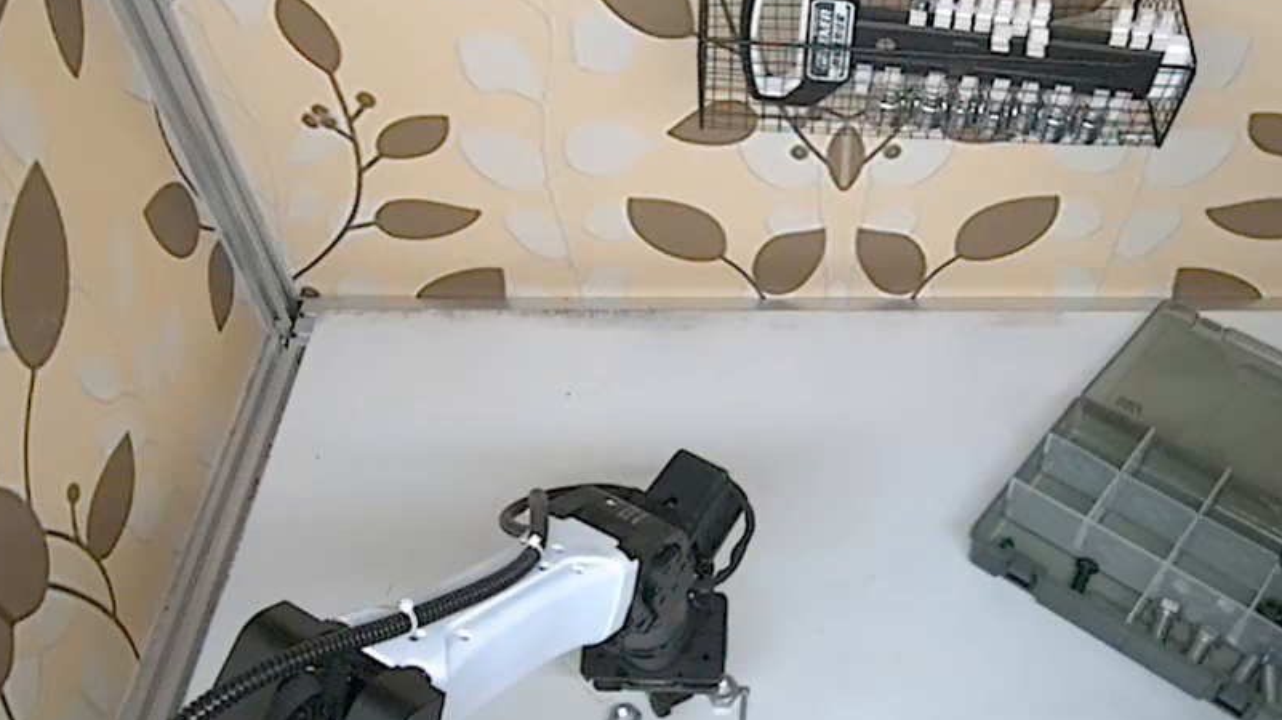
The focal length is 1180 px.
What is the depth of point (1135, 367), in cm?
117.0
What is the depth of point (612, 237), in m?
1.20
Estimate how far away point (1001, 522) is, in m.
1.05
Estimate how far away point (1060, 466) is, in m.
1.07
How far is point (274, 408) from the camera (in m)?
1.17
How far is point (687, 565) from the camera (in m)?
0.70
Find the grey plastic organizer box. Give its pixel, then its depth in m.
(1183, 474), 1.065 m
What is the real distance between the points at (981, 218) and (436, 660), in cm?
81.5
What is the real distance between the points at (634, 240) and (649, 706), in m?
0.49
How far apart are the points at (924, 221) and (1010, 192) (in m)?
0.09
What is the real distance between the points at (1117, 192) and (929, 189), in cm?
18.4
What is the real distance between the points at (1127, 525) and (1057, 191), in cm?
33.8
